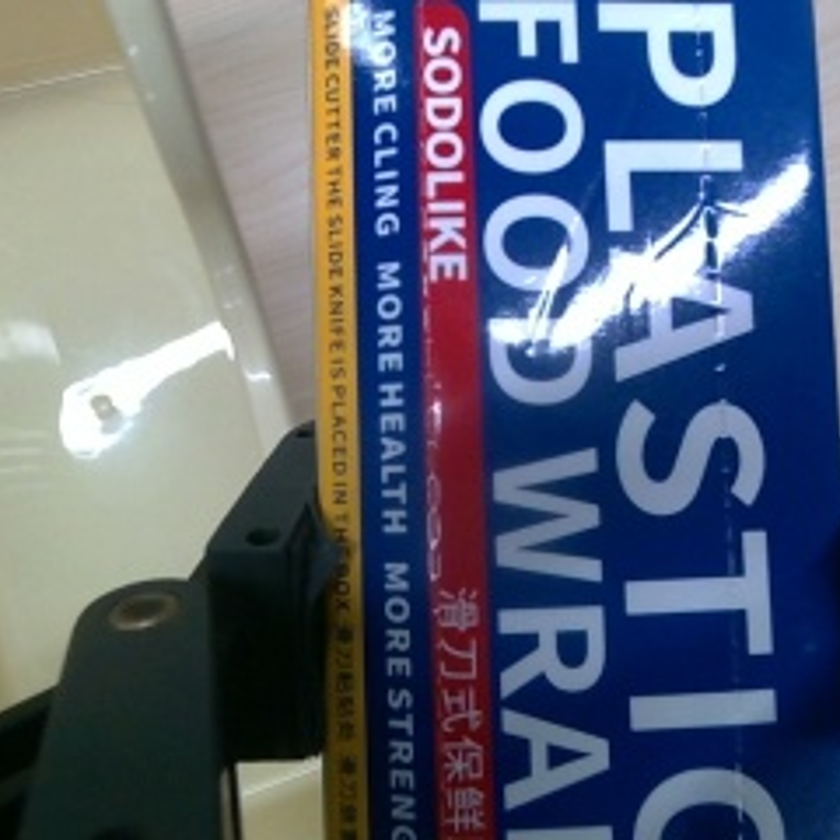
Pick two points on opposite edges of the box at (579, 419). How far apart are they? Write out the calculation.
Actual span ≈ 5.4 cm
Edges: (335, 428), (839, 411)
Span in pixels = √((839 - 335)² + (428 - 411)²) = 504 px
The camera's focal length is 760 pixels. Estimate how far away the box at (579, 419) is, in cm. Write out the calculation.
Distance = focal length × actual span / span in pixels = 760 × 5.4 / 504 = 8.1 cm
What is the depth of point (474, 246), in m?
0.08
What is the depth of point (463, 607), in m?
0.08
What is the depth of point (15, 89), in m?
0.33
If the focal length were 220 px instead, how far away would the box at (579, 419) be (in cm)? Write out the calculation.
Distance = focal length × actual span / span in pixels = 220 × 5.4 / 504 = 2.4 cm
